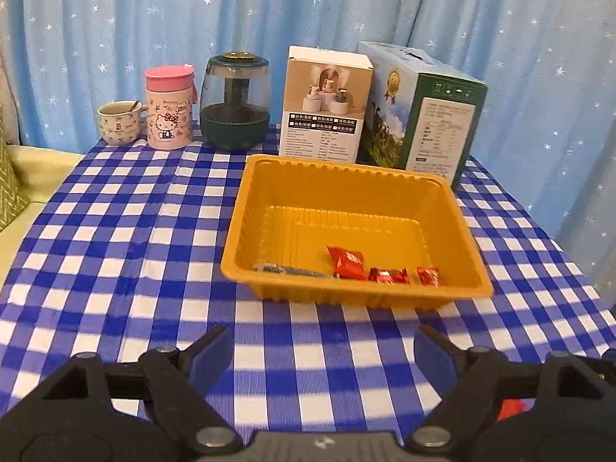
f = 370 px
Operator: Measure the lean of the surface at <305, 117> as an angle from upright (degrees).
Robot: 2 degrees
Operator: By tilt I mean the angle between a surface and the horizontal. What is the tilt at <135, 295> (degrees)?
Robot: 0 degrees
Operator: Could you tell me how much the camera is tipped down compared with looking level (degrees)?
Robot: 39 degrees
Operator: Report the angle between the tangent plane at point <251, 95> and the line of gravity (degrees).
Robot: 7 degrees
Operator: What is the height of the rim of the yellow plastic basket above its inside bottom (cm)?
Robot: 6.6 centimeters
